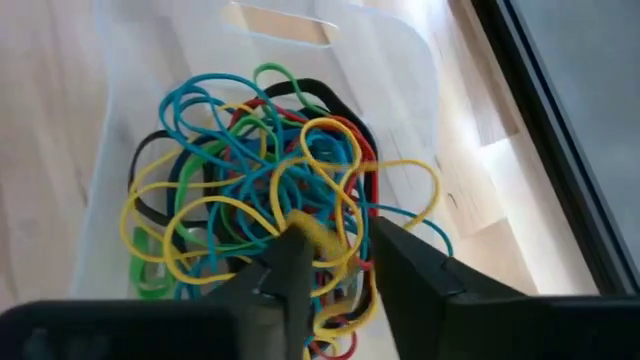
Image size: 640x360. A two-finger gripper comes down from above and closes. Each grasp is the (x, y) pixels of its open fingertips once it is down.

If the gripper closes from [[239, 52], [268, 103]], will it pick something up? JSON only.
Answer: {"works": false, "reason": "slips"}

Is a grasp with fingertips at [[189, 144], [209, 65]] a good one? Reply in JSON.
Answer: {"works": true}

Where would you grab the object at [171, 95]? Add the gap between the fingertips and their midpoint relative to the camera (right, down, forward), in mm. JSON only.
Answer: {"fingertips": [[186, 72], [221, 126]], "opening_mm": 37, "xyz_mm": [-66, -45, 187]}

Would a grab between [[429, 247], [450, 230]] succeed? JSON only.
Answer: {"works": true}

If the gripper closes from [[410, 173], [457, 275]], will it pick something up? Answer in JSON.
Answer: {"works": true}

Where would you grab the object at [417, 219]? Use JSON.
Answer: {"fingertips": [[415, 202], [447, 254]]}

